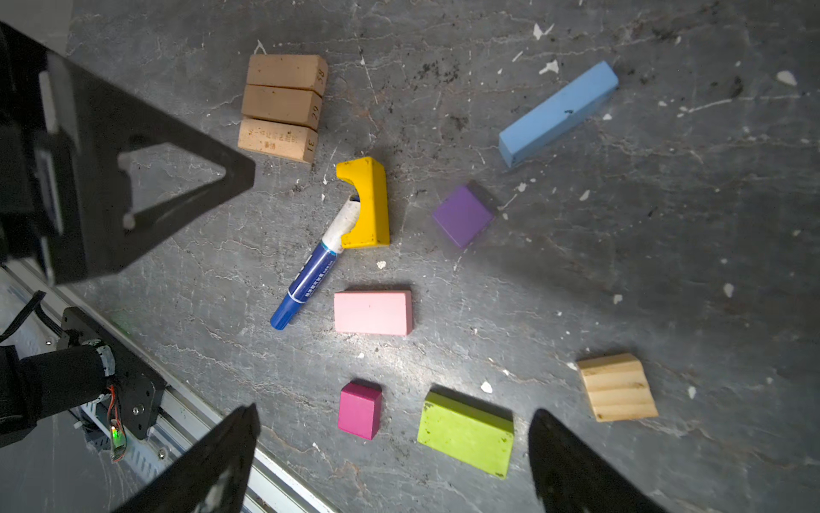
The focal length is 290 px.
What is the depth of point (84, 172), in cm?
9.6
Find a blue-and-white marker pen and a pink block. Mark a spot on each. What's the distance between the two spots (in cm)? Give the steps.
Blue-and-white marker pen: pixel (326, 253), depth ≈ 22.4 cm
Pink block: pixel (377, 312), depth ≈ 21.3 cm
Gap in the image plane ≈ 5.8 cm
Depth gap = 22.4 - 21.3 = 1.1 cm
Straight-line distance = sqrt(gap in the image plane^2 + depth gap^2) = sqrt(5.8^2 + 1.1^2) = 5.9 cm
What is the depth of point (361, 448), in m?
0.234
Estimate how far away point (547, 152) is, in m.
0.185
